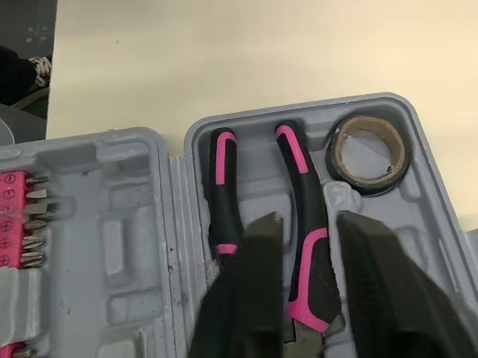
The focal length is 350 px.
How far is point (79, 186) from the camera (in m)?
0.175
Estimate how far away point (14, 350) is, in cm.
14.2
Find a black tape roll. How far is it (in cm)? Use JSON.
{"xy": [353, 123], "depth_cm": 18.3}
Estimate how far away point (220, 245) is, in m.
0.153
